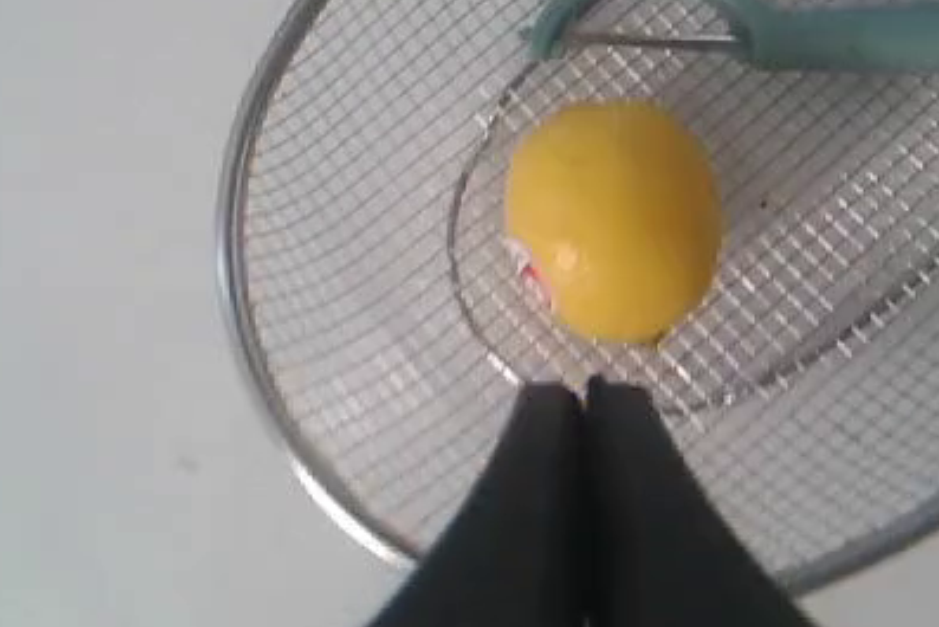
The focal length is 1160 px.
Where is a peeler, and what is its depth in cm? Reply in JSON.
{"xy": [878, 29], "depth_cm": 33.2}
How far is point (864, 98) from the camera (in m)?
0.352
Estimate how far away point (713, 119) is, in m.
0.350
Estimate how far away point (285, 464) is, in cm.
33.5
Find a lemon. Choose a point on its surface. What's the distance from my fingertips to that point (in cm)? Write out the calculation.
Where the fingertips would meet: at (583, 468), depth ≈ 12.0 cm
Lemon: at (611, 221), depth ≈ 29.1 cm
Ahead = object depth − fingertip depth = 29.1 − 12.0 = 17.1 cm
Right of the fingertips ≈ 0.9 cm
Down from the fingertips ≈ -1.6 cm
Distance = √(ahead² + right² + down²) = √(17.1² + 0.9² + (-1.6)²) = 17.2 cm
